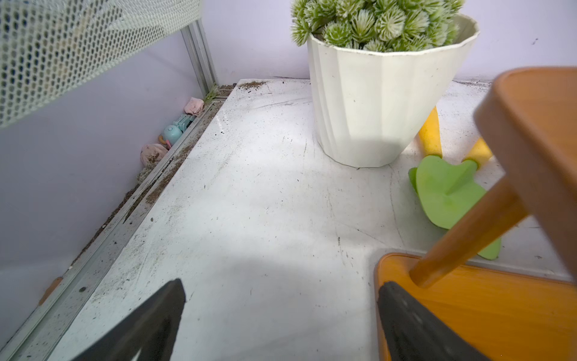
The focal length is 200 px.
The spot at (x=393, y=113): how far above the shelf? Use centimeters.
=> 7.7 centimetres
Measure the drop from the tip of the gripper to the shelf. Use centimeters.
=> 7.2 centimetres
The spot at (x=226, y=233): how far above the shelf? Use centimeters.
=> 0.0 centimetres
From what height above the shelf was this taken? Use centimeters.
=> 17.6 centimetres
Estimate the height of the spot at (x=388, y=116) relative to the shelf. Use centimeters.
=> 7.5 centimetres
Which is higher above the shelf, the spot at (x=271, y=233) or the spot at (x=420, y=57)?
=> the spot at (x=420, y=57)
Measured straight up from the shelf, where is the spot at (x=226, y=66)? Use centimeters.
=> 1.7 centimetres
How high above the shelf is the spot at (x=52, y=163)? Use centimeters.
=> 4.8 centimetres
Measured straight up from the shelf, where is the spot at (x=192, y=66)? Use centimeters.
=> 3.0 centimetres
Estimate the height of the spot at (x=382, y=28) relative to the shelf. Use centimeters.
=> 13.2 centimetres
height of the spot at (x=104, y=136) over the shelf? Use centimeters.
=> 3.5 centimetres
